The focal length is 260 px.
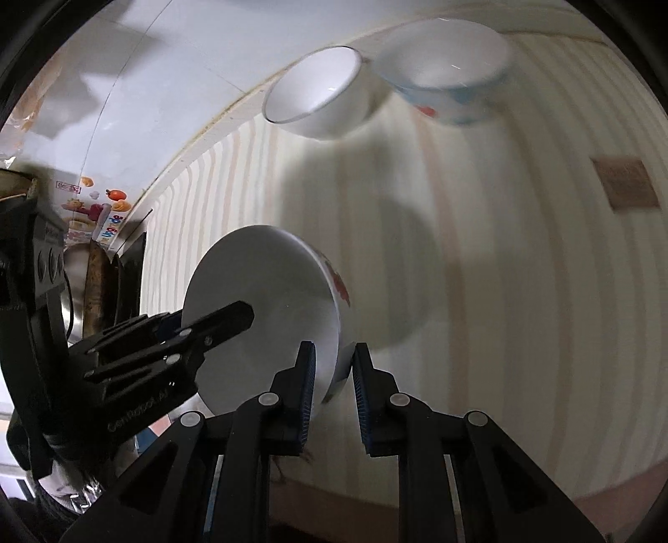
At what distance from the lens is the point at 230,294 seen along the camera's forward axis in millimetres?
166

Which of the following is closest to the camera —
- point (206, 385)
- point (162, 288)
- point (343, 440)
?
point (206, 385)

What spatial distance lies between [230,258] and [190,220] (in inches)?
11.93

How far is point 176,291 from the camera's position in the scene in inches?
15.16

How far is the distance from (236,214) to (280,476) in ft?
1.078

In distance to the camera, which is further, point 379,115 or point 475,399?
point 379,115

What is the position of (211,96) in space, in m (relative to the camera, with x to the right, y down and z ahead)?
(-0.179, -0.281, 0.279)

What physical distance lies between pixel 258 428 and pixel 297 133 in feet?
0.815

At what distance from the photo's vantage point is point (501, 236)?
162mm

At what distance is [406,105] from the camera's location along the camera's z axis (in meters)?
0.211

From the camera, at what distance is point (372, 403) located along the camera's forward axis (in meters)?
0.077

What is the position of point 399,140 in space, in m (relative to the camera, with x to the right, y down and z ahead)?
(0.064, -0.136, 0.212)

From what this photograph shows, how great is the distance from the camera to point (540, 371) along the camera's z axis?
0.134 meters

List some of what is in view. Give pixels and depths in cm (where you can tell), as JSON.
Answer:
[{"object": "plain bowl", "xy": [317, 100]}, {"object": "flowered bowl", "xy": [267, 318], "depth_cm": 17.2}, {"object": "printed bowl", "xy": [451, 88], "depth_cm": 13.4}]

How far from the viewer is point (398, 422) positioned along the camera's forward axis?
70mm

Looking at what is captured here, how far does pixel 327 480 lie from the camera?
20.5 centimetres

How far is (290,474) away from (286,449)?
233mm

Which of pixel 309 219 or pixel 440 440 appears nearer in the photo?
pixel 440 440
